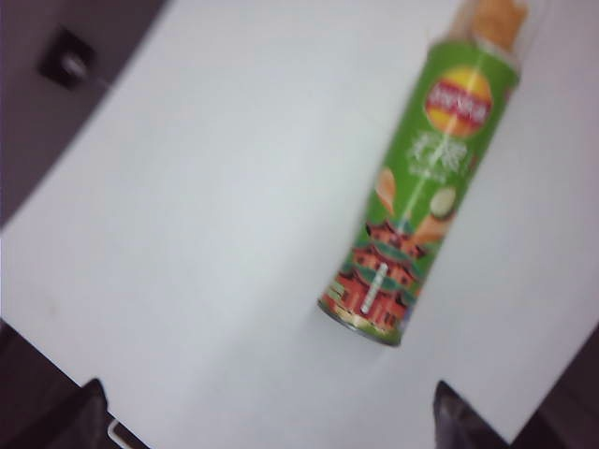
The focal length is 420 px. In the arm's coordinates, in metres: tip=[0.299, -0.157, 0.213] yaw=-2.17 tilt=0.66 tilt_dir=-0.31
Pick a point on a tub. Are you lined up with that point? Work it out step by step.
Tub: pixel (421, 187)
Spot straight below the gripper: (355, 317)
Error right in the image ≈ 0.044 m
Error up in the image ≈ 0.087 m
Image right, in the arm's axes = (cos(yaw), sin(yaw)) = (cos(-2.17), sin(-2.17)) = (-0.564, -0.826)
Image up, in the arm's axes = (-sin(yaw), cos(yaw)) = (0.826, -0.564)
Move = error right × image right + error up × image up = 0.044 × (-0.564, -0.826) + 0.087 × (0.826, -0.564) = (0.047, -0.085) m
Target = tip + move = (0.299, -0.157) + (0.047, -0.085) = (0.346, -0.242) m
Length of the move = √(0.047² + (-0.085)²) = 0.097 m
Lined up (within 0.02 m)? 0.097 ≥ 0.02, so no
